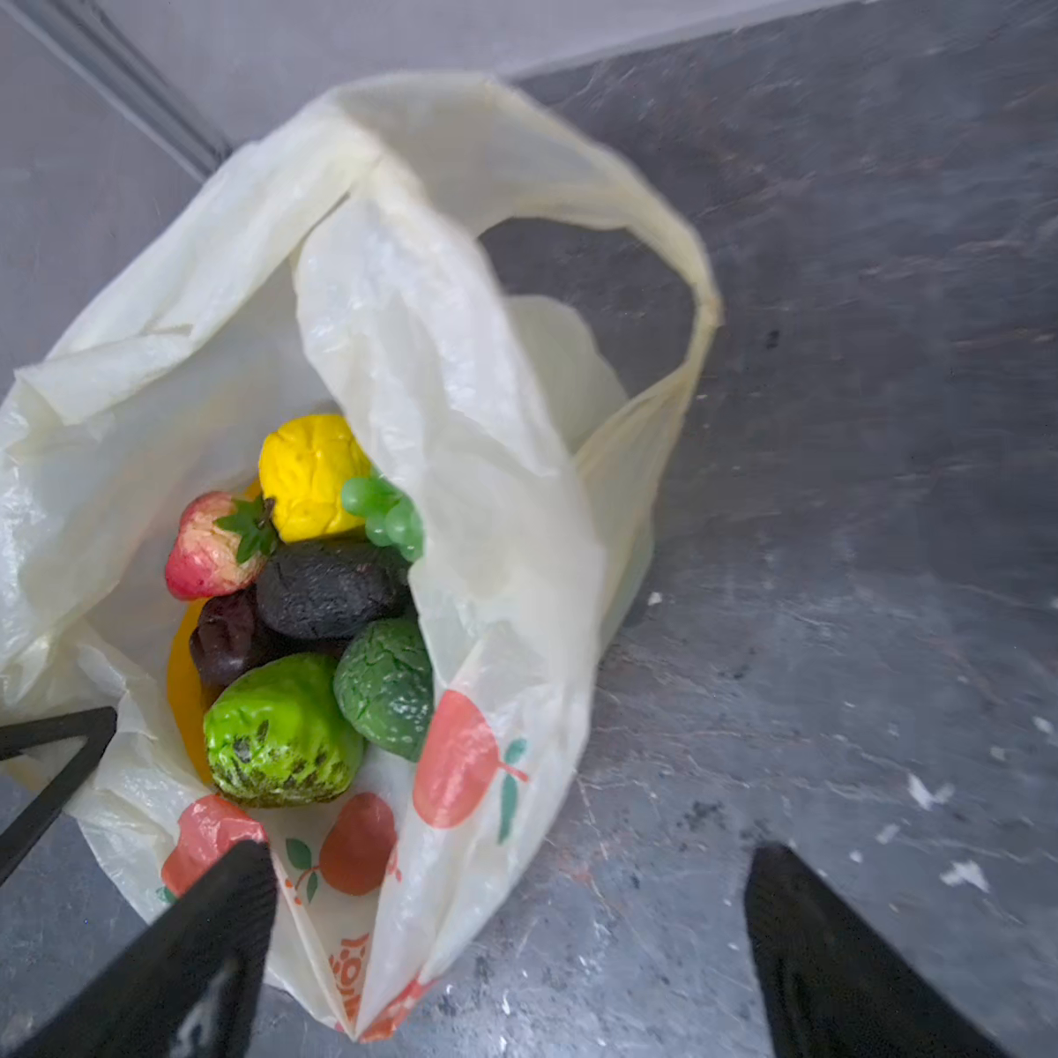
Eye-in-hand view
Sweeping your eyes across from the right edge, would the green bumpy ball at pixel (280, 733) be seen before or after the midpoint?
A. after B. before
A.
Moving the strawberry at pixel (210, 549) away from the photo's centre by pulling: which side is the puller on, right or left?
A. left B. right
A.
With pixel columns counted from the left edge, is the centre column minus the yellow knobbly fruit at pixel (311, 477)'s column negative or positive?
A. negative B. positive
B.
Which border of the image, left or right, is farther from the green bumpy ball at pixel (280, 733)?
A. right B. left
A.
